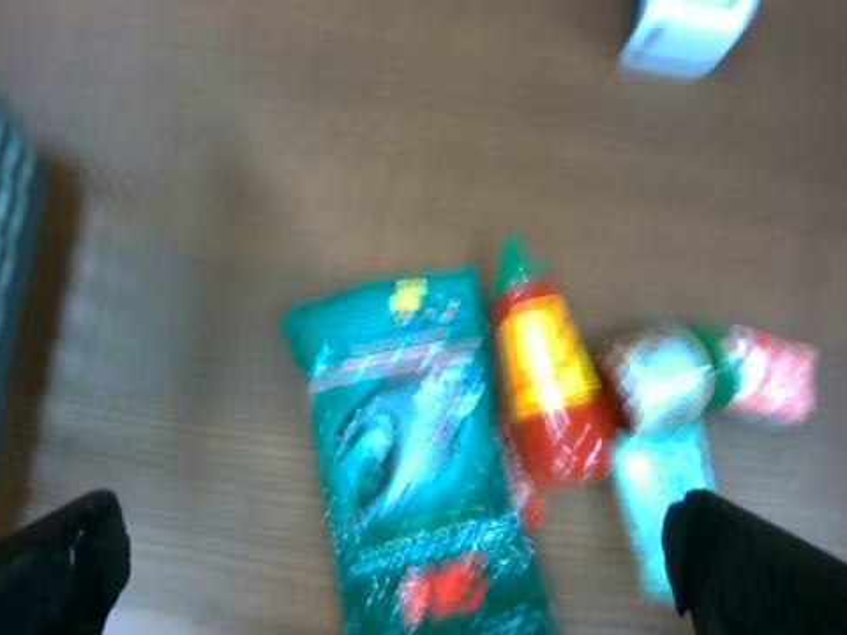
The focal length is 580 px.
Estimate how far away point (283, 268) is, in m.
0.44
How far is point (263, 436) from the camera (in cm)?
40.9
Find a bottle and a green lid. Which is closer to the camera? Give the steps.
Bottle: pixel (558, 413), depth ~ 37.9 cm
Green lid: pixel (519, 267), depth ~ 42.2 cm
Depths: 37.9 < 42.2
Closer to the camera: bottle
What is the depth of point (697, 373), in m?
0.39
